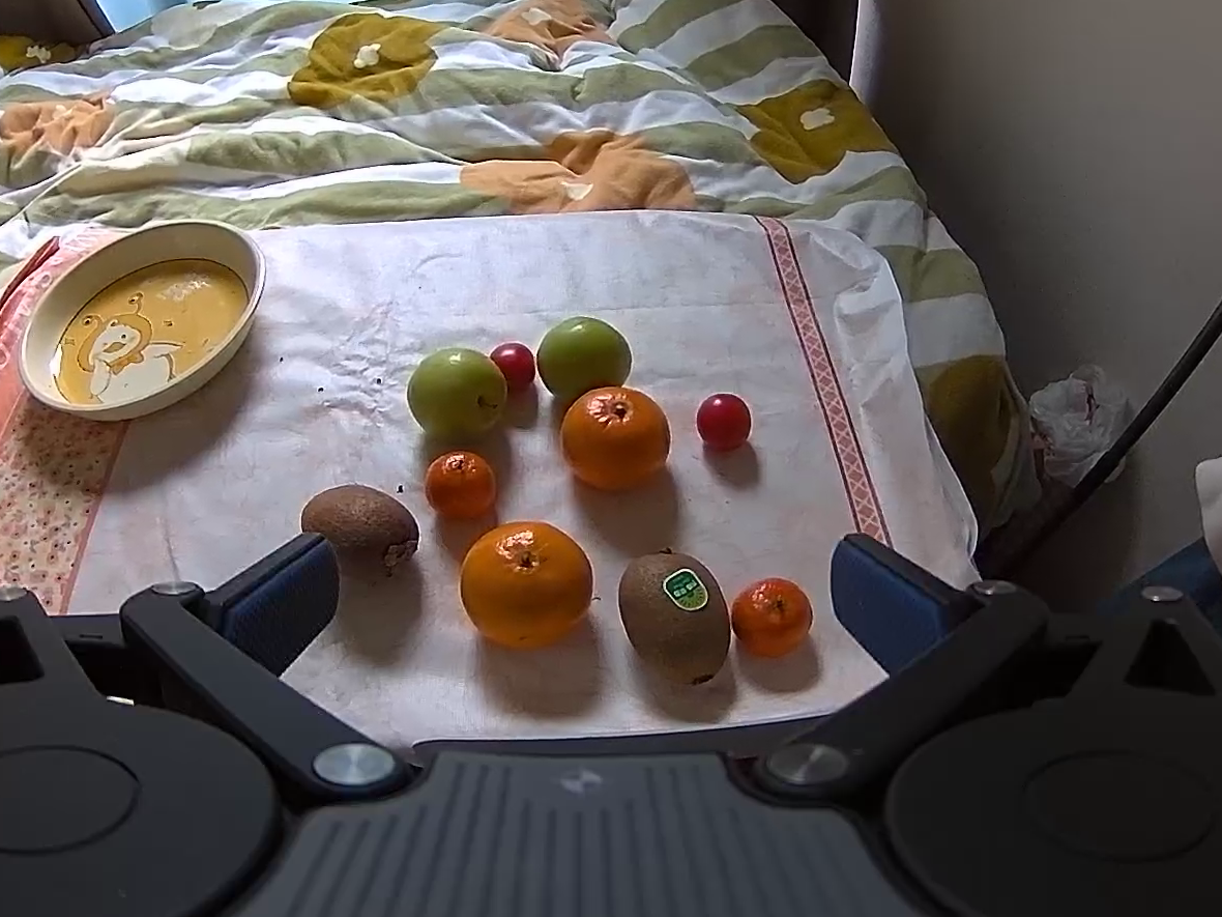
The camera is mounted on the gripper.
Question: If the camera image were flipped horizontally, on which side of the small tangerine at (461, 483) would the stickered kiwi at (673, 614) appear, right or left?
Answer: Left

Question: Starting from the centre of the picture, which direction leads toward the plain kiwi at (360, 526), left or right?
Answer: Left

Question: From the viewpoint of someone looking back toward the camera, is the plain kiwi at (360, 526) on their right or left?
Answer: Right

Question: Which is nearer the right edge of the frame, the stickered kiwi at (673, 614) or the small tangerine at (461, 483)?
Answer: The stickered kiwi

